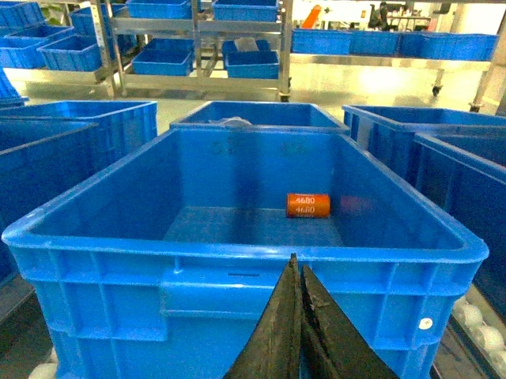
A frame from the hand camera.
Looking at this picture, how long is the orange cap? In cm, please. Maybe 8 cm.
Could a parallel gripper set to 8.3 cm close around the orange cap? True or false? true
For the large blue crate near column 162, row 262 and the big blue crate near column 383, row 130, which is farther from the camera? The big blue crate, I'd say.
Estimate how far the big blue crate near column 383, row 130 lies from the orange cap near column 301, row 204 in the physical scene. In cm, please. About 27 cm.
